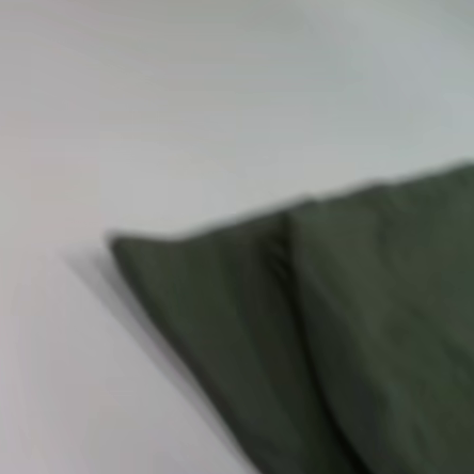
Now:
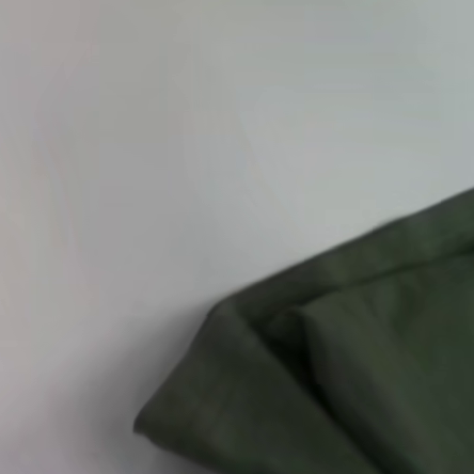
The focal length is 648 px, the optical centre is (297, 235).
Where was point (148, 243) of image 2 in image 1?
[181, 187]
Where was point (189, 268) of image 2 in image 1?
[212, 202]
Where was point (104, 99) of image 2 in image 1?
[141, 106]
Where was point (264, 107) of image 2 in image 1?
[259, 115]
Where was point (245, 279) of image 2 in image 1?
[254, 211]
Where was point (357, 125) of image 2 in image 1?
[333, 128]
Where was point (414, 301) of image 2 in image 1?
[387, 224]
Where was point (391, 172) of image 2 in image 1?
[364, 157]
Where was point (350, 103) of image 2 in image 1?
[327, 115]
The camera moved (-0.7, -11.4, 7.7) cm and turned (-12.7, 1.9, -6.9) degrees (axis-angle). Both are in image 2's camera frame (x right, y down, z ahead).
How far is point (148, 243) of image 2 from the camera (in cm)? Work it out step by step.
In image 1: (181, 187)
Lens distortion: small
Corrected for the turn = (181, 187) rotated by (12.7, -1.9, 6.9) degrees = (169, 21)
Disparity in y = 21 - 243 = -222 px
Pixels from centre = 21 - 235 = -214 px
Depth = (focal length · move down - pixels from centre · move ahead) / disparity = (648 · (-11.4) - (-214) · 7.7) / (-222) = (-7387.2 - (-1647.8)) / (-222) = -5739.4 / (-222) = 25.9 cm
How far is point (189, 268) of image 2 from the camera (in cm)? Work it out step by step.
In image 1: (212, 202)
Lens distortion: small
Corrected for the turn = (212, 202) rotated by (12.7, -1.9, 6.9) degrees = (200, 42)
Disparity in y = 42 - 268 = -226 px
Pixels from centre = 42 - 235 = -193 px
Depth = (focal length · move down - pixels from centre · move ahead) / disparity = (648 · (-11.4) - (-193) · 7.7) / (-226) = (-7387.2 - (-1486.1)) / (-226) = -5901.1 / (-226) = 26.1 cm
